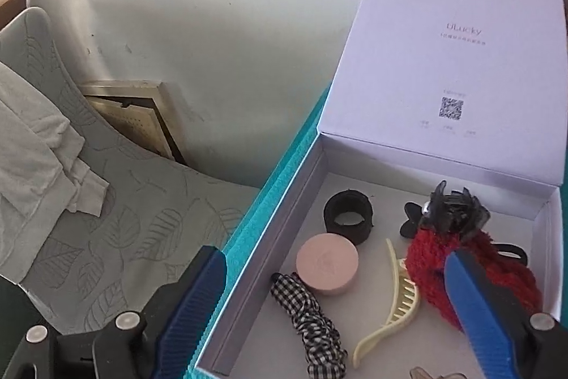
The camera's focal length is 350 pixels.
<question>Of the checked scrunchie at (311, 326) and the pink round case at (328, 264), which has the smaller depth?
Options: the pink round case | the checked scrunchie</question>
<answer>the checked scrunchie</answer>
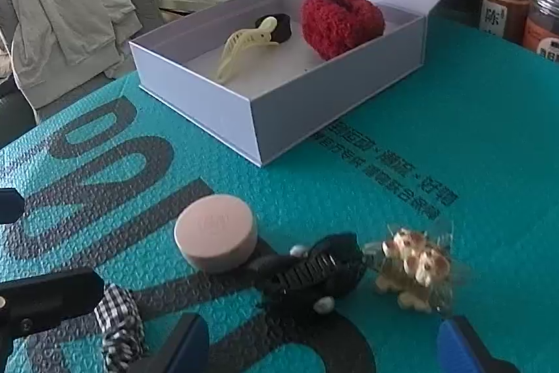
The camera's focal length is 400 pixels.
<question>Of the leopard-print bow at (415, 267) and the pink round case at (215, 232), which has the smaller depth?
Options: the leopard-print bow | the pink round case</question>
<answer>the leopard-print bow</answer>
